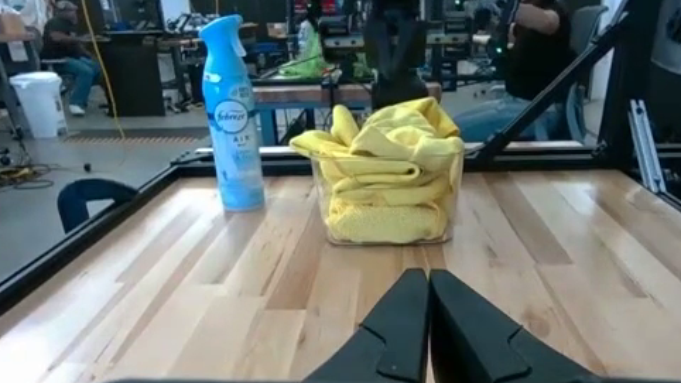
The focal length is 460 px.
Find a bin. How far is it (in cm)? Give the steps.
Pixel: (38, 84)
Opposite edges: (35, 72), (41, 138)
Size in pixels = sqrt((41 - 35)^2 + (138 - 72)^2) = 66 px
Physical size ≈ 57.8 cm
Distance from the camera = focal length * physical size / size in pixels = 460 * 57.8 / 66 = 402.8 cm
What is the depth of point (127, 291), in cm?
44.3
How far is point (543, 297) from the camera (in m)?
0.420
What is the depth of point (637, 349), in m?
0.352
